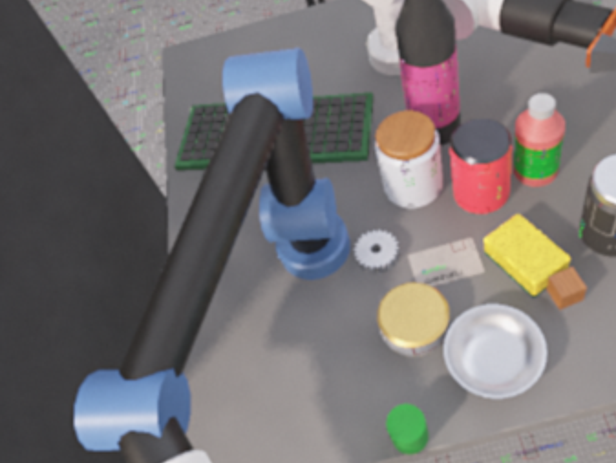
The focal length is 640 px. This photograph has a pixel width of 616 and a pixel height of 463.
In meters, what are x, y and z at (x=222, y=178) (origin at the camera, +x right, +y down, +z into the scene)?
(-0.085, -0.053, 0.648)

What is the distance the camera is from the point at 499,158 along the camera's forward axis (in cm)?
74.9

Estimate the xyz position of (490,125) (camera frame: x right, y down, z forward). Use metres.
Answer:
(0.226, -0.131, 0.775)

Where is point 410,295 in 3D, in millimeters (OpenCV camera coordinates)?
(123, 76, 756)

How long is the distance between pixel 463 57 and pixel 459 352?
507 millimetres

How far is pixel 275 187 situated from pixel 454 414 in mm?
328

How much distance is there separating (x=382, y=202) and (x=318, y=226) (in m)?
0.161

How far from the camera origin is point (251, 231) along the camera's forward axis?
0.912m

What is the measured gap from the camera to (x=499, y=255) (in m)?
0.764

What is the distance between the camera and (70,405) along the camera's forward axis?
0.883 m

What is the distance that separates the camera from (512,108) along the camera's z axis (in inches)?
36.42

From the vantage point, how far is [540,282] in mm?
729

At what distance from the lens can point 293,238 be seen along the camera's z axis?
2.573ft

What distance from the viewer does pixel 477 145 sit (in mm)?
763

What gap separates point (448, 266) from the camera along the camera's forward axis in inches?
31.67

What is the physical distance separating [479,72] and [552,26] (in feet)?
0.659
